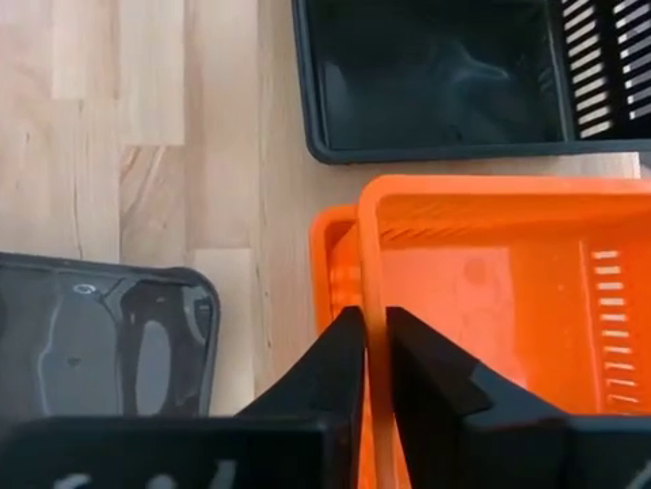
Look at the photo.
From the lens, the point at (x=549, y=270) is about 19.8 centimetres away.
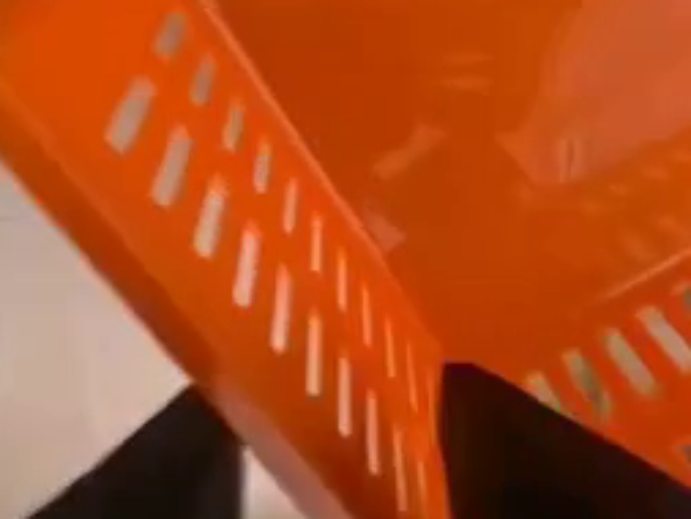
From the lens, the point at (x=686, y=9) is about 13.9 centimetres away.
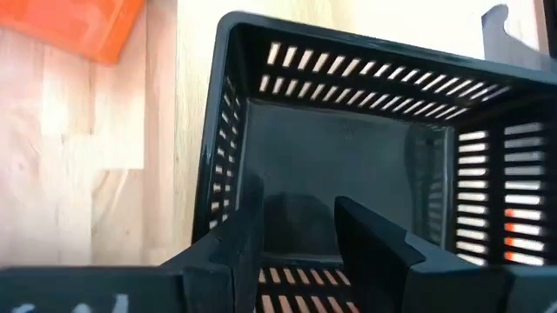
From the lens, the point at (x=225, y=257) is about 6.1 centimetres away.
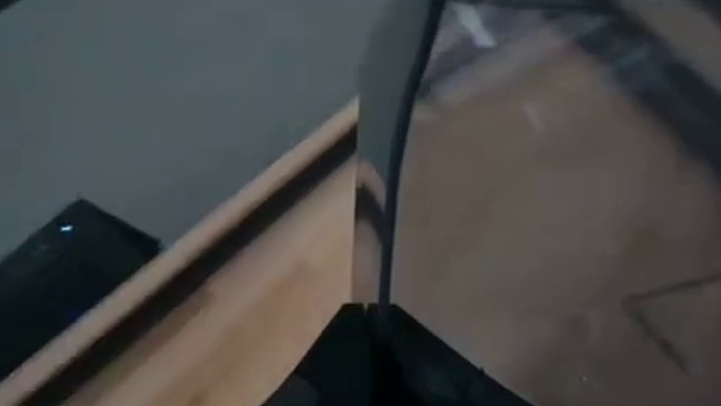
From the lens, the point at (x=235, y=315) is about 43.0 centimetres away.
